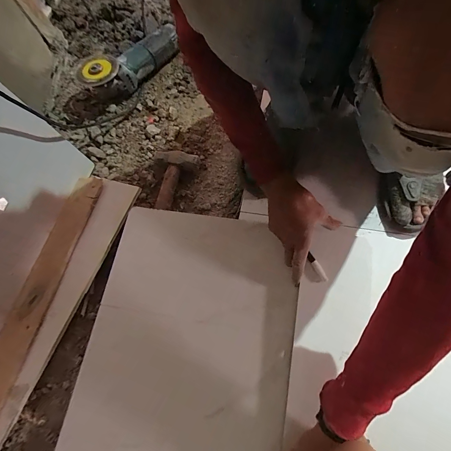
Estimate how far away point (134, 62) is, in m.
0.642
